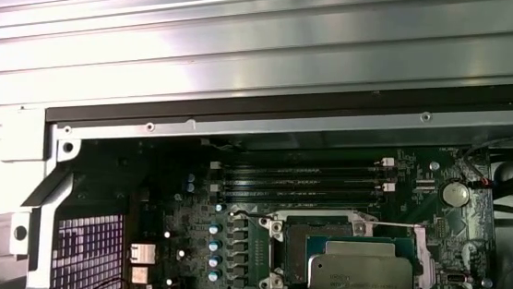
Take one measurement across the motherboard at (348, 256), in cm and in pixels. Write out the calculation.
Physical size ~ 30.0 cm
Opposite edges: (130, 258), (494, 256)
Apparent size = sqrt((494 - 130)**2 + (258 - 256)**2) = 364 px
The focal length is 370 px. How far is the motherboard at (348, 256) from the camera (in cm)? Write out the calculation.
Distance from the camera = focal length * physical size / apparent size = 370 * 30.0 / 364 = 30.5 cm
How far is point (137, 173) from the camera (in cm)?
29.0
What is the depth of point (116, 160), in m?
0.257
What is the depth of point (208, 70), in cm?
36.9
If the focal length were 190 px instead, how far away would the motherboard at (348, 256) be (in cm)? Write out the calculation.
Distance from the camera = focal length * physical size / apparent size = 190 * 30.0 / 364 = 15.7 cm
